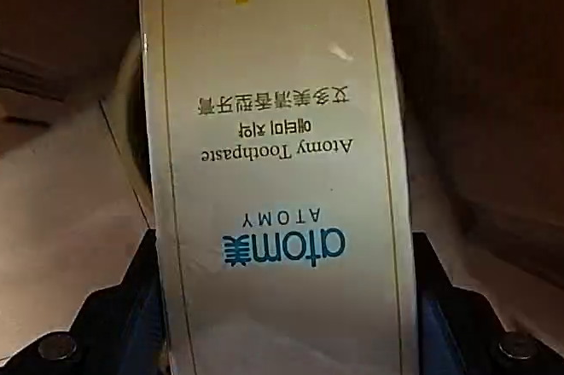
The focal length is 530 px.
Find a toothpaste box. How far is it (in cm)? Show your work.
Pixel: (269, 62)
Edges: (153, 190), (405, 171)
Size in pixels = sqrt((405 - 153)^2 + (190 - 171)^2) = 253 px
True size: about 4.9 cm
Depth = focal length * true size / size in pixels = 530 * 4.9 / 253 = 10.3 cm
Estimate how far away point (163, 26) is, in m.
0.11
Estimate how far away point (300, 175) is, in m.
0.10
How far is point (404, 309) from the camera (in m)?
0.10
